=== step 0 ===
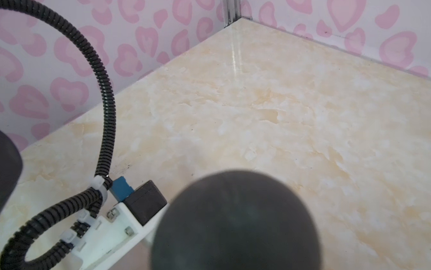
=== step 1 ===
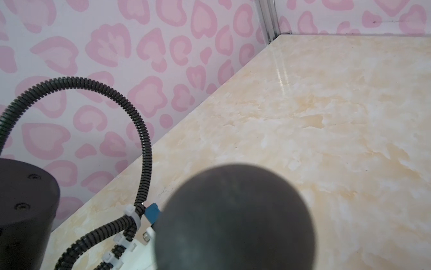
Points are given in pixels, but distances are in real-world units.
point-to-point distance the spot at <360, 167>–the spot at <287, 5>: 467 mm
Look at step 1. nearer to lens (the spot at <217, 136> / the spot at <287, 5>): the spot at <217, 136>
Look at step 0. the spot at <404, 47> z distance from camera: 373 mm
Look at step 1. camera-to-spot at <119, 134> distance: 519 mm
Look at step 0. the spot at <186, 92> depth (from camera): 412 mm
